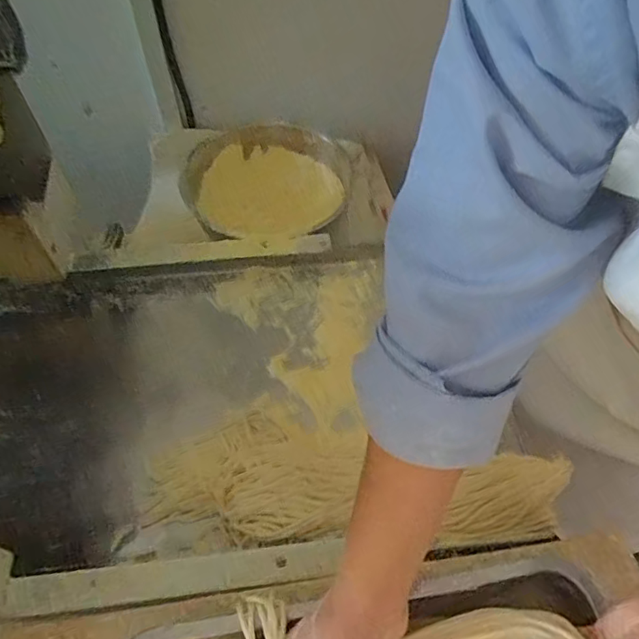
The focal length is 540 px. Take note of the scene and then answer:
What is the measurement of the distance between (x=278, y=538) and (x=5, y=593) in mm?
239

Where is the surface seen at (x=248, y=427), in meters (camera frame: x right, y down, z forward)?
(-0.084, 0.129, 0.647)

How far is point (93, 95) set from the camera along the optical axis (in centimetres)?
84.5

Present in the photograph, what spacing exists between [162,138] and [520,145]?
0.79m

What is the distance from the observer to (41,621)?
1.560 ft

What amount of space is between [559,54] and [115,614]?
53.7cm

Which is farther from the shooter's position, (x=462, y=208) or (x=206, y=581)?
(x=206, y=581)

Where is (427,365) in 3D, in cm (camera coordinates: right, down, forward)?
(6.5, 2.8, 32.3)

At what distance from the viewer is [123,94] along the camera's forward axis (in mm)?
863

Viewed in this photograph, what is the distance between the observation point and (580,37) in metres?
0.19

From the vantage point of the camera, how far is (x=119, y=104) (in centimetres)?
89.6

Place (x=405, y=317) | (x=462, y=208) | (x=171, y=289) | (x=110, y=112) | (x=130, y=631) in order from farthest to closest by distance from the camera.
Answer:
(x=110, y=112) > (x=171, y=289) > (x=130, y=631) > (x=405, y=317) > (x=462, y=208)

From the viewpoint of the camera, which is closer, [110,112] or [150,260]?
[150,260]

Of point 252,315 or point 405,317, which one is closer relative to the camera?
point 405,317

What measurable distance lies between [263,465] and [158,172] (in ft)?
1.87

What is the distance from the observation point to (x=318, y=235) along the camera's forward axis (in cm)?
73.2

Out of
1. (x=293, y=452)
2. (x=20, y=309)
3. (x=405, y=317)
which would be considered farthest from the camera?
(x=20, y=309)

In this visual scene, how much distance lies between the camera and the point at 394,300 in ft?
1.06

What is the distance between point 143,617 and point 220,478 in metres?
0.14

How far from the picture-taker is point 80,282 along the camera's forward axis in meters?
0.70

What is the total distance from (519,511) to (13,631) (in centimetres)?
48.4

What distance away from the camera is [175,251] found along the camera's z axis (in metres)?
0.72

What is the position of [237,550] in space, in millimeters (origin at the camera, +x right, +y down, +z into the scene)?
(-79, 223, 527)
